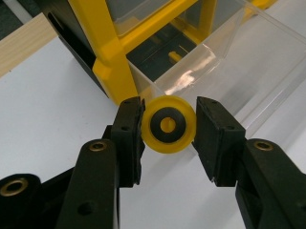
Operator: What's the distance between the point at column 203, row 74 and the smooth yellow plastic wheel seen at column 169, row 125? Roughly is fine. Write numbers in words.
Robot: one hundred ninety-three millimetres
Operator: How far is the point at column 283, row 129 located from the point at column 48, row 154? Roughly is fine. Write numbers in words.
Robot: two hundred eighty-four millimetres
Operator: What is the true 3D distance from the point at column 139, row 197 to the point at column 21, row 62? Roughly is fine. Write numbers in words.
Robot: two hundred sixty-eight millimetres
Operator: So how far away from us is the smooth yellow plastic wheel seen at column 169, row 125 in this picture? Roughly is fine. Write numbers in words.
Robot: ninety-four millimetres
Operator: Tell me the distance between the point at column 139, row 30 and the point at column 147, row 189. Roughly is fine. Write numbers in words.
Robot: one hundred sixty-one millimetres
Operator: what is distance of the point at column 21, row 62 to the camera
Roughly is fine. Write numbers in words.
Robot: three hundred seventeen millimetres
